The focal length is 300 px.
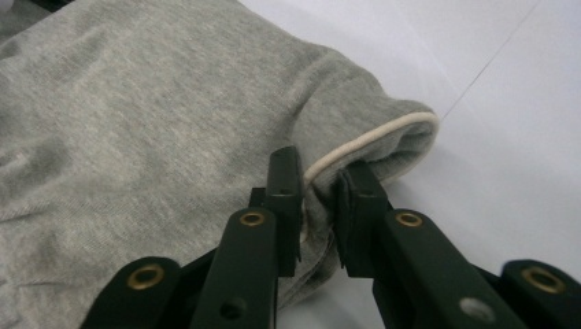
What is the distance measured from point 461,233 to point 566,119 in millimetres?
66

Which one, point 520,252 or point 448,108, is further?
point 448,108

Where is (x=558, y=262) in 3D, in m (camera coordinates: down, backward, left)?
(0.033, -0.100, -0.091)

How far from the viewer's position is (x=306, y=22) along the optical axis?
0.517 feet

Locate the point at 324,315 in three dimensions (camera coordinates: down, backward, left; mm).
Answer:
(53, -103, -12)

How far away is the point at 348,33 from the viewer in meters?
0.151

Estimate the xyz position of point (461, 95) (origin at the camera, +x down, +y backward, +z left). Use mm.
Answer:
(-30, -129, -74)

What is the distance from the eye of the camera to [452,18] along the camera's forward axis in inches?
5.73

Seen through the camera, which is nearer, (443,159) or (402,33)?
(443,159)

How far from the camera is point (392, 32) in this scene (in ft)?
0.484

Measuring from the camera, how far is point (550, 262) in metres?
0.100

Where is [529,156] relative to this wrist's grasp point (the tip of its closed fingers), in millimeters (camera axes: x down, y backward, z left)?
(-9, -3, -84)

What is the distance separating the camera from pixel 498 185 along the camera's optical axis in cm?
11.2

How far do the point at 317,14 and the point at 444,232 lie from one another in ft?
0.407

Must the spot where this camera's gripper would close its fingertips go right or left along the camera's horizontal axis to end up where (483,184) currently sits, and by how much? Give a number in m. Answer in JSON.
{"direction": "right", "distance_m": 0.065}

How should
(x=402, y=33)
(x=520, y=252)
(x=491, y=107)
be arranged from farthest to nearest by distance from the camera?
(x=402, y=33) → (x=491, y=107) → (x=520, y=252)

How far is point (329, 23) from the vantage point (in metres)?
0.155

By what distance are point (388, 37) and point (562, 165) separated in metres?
0.090

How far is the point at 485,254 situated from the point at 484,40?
9.9 cm

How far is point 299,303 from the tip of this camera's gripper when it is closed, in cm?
4.2

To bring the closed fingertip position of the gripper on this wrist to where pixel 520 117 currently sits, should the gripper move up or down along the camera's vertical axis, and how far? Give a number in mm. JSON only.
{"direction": "up", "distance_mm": 26}

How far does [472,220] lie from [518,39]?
0.091 meters

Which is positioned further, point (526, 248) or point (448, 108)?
point (448, 108)

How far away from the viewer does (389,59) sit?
0.463 ft

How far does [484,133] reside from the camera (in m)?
0.121

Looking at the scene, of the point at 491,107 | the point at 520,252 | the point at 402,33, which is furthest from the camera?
the point at 402,33

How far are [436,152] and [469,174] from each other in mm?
15
